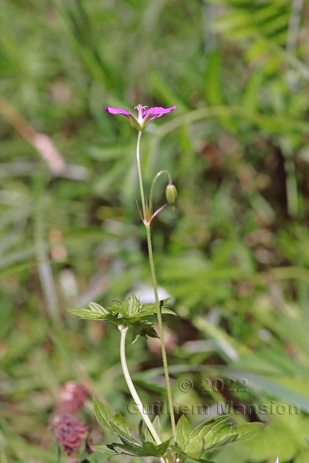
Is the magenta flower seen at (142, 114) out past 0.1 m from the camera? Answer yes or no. yes
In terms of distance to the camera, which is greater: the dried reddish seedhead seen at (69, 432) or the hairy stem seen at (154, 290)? the dried reddish seedhead
